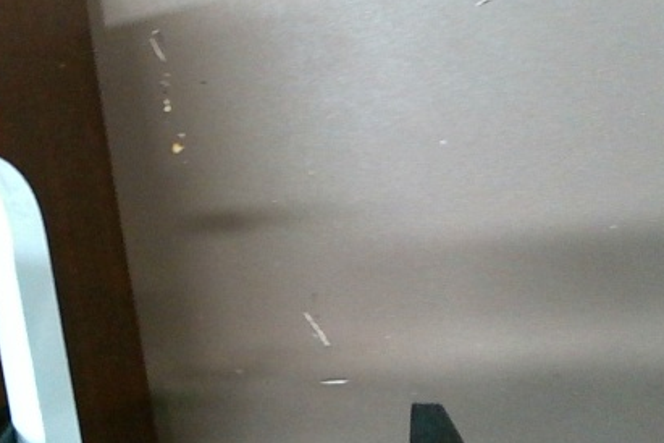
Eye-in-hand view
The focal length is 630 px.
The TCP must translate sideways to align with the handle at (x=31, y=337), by 3.9 centimeters left.
